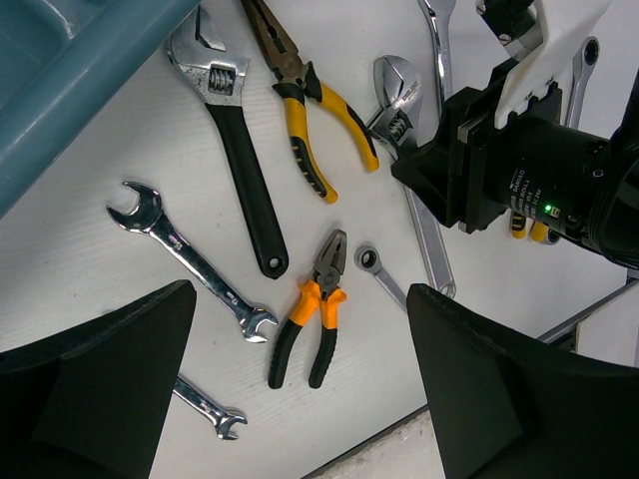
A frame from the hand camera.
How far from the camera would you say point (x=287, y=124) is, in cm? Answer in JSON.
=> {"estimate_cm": 28}
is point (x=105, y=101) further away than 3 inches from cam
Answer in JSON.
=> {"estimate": true}
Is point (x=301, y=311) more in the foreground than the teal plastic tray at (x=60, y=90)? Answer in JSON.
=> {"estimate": false}
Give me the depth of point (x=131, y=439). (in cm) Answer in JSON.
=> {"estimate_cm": 10}
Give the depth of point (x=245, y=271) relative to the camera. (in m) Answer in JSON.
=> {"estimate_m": 0.29}
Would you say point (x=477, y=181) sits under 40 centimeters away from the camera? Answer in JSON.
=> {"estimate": true}
